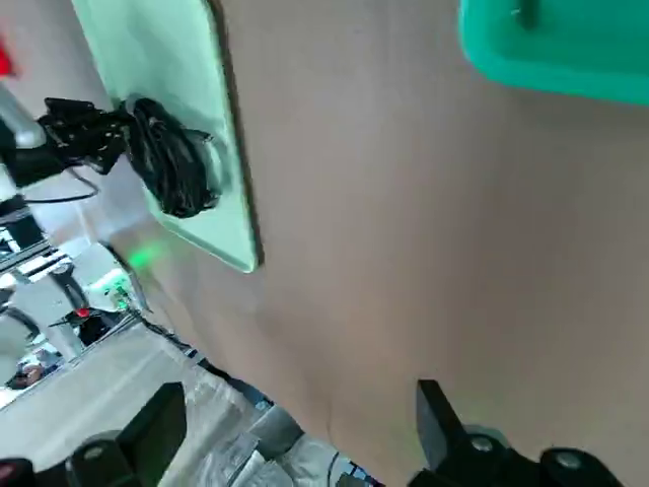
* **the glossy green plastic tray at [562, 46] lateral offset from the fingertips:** Right: 6 inches
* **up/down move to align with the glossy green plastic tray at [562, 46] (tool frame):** Up: 6 inches
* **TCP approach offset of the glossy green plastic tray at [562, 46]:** 3 inches
